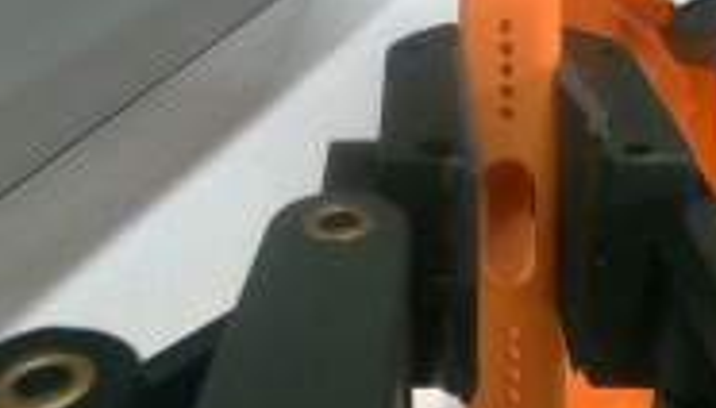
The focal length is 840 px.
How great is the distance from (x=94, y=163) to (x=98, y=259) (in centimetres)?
2.9

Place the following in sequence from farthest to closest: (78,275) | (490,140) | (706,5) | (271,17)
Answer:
(271,17), (78,275), (706,5), (490,140)

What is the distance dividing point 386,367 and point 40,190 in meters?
0.18

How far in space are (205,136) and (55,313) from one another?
0.216 feet

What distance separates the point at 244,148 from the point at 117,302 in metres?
0.06

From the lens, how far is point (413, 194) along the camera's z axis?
8.6 centimetres

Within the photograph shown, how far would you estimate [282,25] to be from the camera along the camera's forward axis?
0.28 meters

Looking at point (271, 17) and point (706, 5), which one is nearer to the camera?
point (706, 5)

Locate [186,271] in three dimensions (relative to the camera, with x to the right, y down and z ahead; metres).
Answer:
(-0.044, 0.017, 0.223)

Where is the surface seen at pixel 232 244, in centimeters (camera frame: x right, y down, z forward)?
(-3.3, 1.1, 23.0)

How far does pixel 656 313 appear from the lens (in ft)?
0.28

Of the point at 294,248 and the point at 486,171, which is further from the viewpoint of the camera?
the point at 486,171

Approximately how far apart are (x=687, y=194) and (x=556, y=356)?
0.03 metres

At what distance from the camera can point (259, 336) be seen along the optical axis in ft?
0.21

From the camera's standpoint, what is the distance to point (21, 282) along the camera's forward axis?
21.0cm

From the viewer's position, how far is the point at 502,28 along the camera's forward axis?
0.10 m

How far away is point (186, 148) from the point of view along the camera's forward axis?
24.3 cm

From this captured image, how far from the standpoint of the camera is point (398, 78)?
0.10 metres

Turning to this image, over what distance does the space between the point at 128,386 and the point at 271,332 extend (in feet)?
0.04

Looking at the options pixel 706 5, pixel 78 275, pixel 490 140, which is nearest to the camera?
pixel 490 140

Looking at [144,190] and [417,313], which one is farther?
[144,190]

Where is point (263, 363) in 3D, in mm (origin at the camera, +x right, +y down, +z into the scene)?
(-7, 12, 63)

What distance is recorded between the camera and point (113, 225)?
22.5cm
